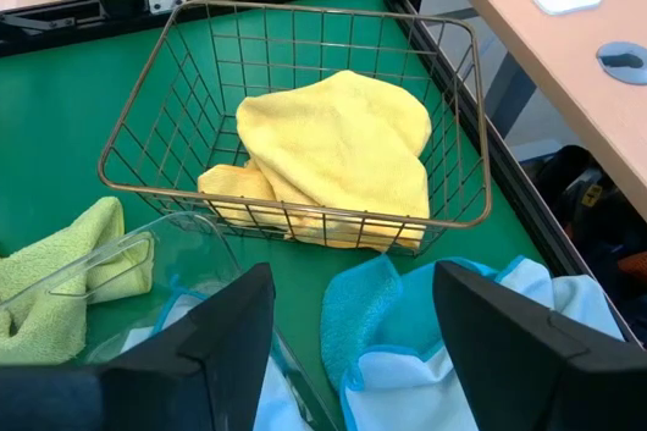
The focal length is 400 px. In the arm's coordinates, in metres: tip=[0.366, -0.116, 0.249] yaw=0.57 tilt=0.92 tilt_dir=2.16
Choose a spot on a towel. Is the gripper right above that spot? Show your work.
Towel: pixel (335, 133)
Where the gripper would land: (333, 409)
Gap right in the image ≈ 0.005 m
Gap up in the image ≈ 0.230 m
Image right, in the arm's axes = (cos(yaw), sin(yaw)) = (cos(0.57), sin(0.57)) = (0.842, 0.540)
Image up, in the arm's axes = (-sin(yaw), cos(yaw)) = (-0.540, 0.842)
Move = gap right * image right + gap up * image up = 0.005 * (0.842, 0.540) + 0.230 * (-0.540, 0.842) = (-0.120, 0.196) m
Target = tip + move = (0.366, -0.116) + (-0.120, 0.196) = (0.246, 0.080) m
Length of the move = sqrt((-0.120)^2 + 0.196^2) = 0.230 m
Lined up (within 0.02 m)? 0.230 >= 0.02, so no
